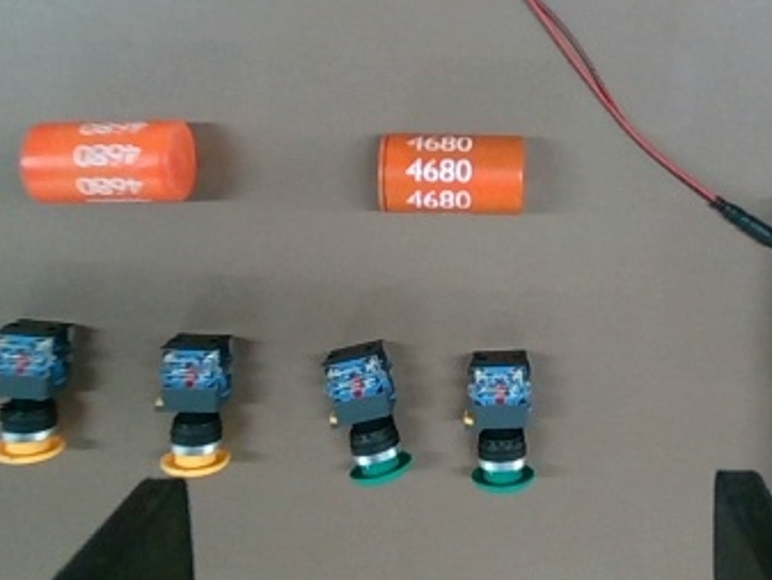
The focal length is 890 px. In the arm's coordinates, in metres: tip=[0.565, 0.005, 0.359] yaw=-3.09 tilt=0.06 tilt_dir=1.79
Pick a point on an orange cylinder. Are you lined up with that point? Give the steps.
Orange cylinder: at (76, 161)
Spot straight below the gripper: (488, 185)
Gap right in the picture ≈ -0.222 m
Gap up in the picture ≈ 0.018 m
Picture right, in the arm's axes = (cos(yaw), sin(yaw)) = (cos(-3.09), sin(-3.09)) = (-0.999, -0.052)
Picture up, in the arm's axes = (-sin(yaw), cos(yaw)) = (0.052, -0.999)
Move = gap right * picture right + gap up * picture up = -0.222 * (-0.999, -0.052) + 0.018 * (0.052, -0.999) = (0.223, -0.006) m
New position = tip + move = (0.565, 0.005) + (0.223, -0.006) = (0.788, -0.001) m
Length of the move = sqrt(0.223^2 + (-0.006)^2) = 0.223 m
Lined up (within 0.02 m)? 0.223 >= 0.02, so no
